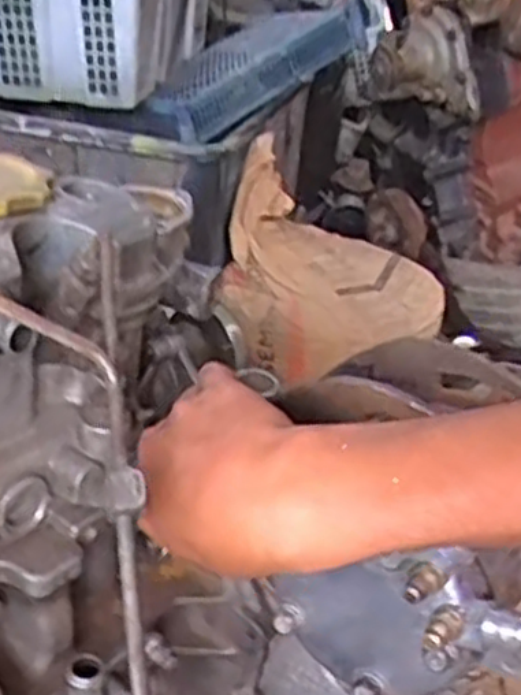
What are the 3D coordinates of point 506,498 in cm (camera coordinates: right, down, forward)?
(8.9, 5.5, 32.6)

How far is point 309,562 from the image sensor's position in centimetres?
35.0

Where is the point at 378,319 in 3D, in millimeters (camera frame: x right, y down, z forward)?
(150, -34, 1172)

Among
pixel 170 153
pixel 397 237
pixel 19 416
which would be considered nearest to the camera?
pixel 19 416

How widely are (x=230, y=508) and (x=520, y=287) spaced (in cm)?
115.9

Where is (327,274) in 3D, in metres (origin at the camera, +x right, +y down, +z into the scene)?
(0.092, -0.098, 1.265)

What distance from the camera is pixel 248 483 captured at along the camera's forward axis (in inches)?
14.16

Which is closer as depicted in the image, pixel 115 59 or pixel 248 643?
pixel 248 643

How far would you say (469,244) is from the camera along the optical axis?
149.0 centimetres

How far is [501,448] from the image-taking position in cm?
33.4

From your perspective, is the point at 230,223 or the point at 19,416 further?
the point at 230,223

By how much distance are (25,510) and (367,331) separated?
734mm

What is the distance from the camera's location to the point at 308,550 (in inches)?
13.74

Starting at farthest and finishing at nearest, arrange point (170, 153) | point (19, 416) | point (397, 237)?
1. point (397, 237)
2. point (170, 153)
3. point (19, 416)

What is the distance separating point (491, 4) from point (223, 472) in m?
1.077

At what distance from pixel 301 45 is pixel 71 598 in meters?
1.064

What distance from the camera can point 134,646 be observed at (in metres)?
0.341

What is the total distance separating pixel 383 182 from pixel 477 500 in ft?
4.367

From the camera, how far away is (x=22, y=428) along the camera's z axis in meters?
0.466

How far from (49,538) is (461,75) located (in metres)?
1.060

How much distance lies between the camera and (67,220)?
0.488 m

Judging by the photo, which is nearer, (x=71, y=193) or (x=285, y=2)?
(x=71, y=193)

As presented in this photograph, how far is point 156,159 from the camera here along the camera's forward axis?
3.837ft
